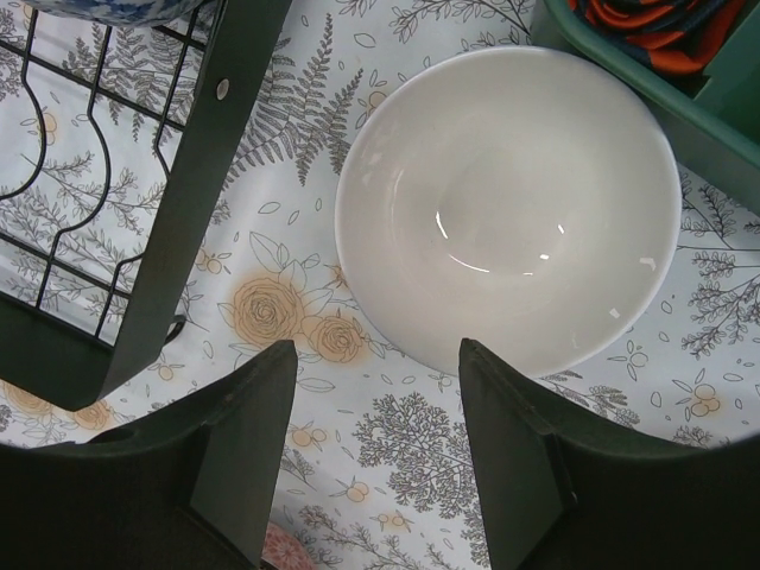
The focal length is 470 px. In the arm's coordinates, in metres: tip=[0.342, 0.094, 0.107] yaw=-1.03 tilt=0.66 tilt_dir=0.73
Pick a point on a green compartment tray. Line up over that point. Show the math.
Green compartment tray: at (708, 119)
Going straight down, the gripper lands at: (388, 322)
Offset right in the picture: about 0.092 m
Offset up in the picture: about 0.070 m
Picture right, in the arm's axes = (cos(yaw), sin(yaw)) = (cos(-1.03), sin(-1.03)) = (0.515, -0.857)
Picture up, in the arm's axes = (-sin(yaw), cos(yaw)) = (0.857, 0.515)
Move = offset right * picture right + offset up * picture up = 0.092 * (0.515, -0.857) + 0.070 * (0.857, 0.515) = (0.107, -0.043) m
Goal = tip + move = (0.342, 0.094) + (0.107, -0.043) = (0.449, 0.051) m
Distance to move = sqrt(0.107^2 + (-0.043)^2) = 0.115 m
Already lined up (within 0.02 m)? 0.115 >= 0.02, so no
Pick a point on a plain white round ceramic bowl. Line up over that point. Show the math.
Plain white round ceramic bowl: at (507, 208)
Going straight down, the gripper lands at: (388, 322)
Offset right in the picture: about 0.050 m
Offset up in the picture: about 0.040 m
Picture right, in the arm's axes = (cos(yaw), sin(yaw)) = (cos(-1.03), sin(-1.03)) = (0.515, -0.857)
Picture up, in the arm's axes = (-sin(yaw), cos(yaw)) = (0.857, 0.515)
Move = offset right * picture right + offset up * picture up = 0.050 * (0.515, -0.857) + 0.040 * (0.857, 0.515) = (0.060, -0.022) m
Goal = tip + move = (0.342, 0.094) + (0.060, -0.022) = (0.402, 0.072) m
Distance to move = sqrt(0.060^2 + (-0.022)^2) = 0.064 m
Already lined up (within 0.02 m)? 0.064 >= 0.02, so no
